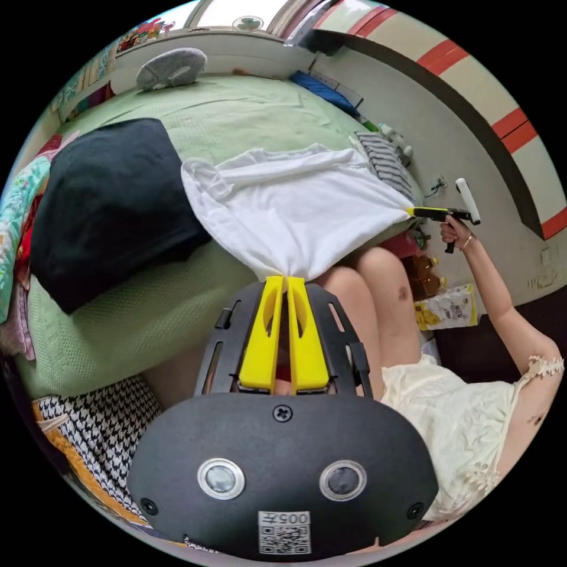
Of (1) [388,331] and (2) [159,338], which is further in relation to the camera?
(1) [388,331]

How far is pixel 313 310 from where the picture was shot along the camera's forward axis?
0.311 feet

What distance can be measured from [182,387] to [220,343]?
68.6 centimetres

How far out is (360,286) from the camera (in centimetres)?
26.4

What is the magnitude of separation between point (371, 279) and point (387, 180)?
0.413 metres

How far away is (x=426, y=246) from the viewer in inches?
34.13

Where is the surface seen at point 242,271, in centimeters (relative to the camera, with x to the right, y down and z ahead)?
(-7.4, -2.5, 27.2)

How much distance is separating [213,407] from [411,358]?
0.441m

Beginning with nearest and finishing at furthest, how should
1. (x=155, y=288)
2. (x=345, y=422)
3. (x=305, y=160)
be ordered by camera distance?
(x=345, y=422)
(x=155, y=288)
(x=305, y=160)

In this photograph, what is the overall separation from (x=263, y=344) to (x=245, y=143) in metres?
0.465

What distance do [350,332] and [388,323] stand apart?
0.938 ft

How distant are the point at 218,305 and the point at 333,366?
0.230 meters

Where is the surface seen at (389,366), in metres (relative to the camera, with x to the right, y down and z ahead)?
(0.237, 0.183, 0.309)

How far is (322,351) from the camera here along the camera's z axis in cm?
7.5

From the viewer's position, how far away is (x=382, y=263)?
0.292 metres

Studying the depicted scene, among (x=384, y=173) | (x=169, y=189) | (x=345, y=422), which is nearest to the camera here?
(x=345, y=422)

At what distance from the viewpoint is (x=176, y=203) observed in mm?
181

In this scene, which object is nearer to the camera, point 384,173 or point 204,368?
point 204,368

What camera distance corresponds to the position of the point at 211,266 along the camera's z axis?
250mm

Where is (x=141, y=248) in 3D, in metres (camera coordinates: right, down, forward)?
(-0.183, -0.048, 0.157)

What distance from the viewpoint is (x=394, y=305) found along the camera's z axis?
0.953 ft

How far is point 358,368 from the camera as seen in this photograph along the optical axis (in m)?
0.067

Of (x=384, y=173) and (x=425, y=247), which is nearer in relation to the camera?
(x=384, y=173)
